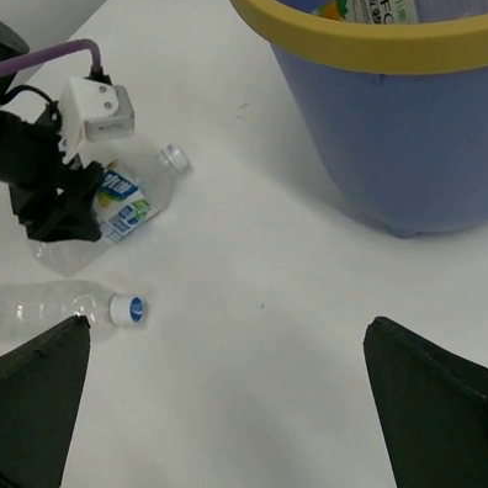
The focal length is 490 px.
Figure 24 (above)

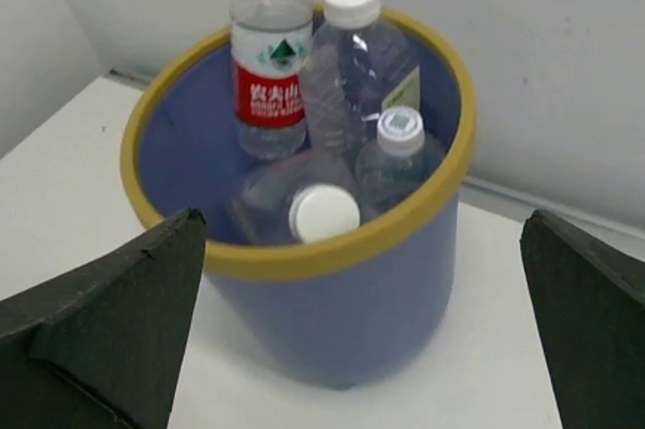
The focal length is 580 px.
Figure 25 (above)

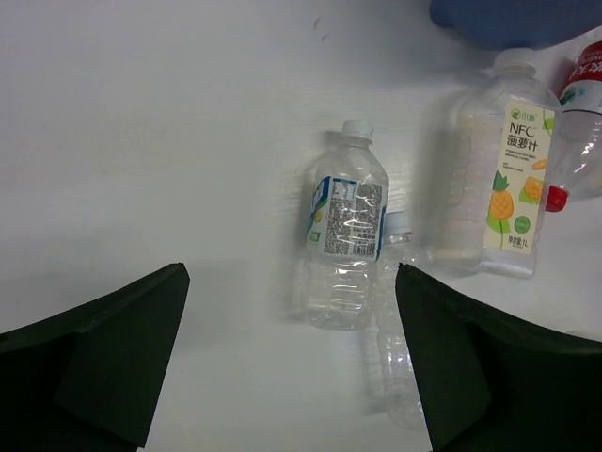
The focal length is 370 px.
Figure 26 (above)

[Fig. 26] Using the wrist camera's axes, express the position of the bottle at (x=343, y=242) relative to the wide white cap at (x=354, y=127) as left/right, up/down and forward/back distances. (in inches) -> Left by 0.5 inches, then down by 4.2 inches, then back by 0.8 inches.
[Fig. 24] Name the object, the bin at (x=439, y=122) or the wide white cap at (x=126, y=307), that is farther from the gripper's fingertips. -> The wide white cap.
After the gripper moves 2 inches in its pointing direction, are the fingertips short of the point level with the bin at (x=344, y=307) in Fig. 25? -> Yes.
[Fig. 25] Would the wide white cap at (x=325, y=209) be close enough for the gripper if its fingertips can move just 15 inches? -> Yes.
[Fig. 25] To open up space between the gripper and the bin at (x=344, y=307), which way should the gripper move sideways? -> Right.
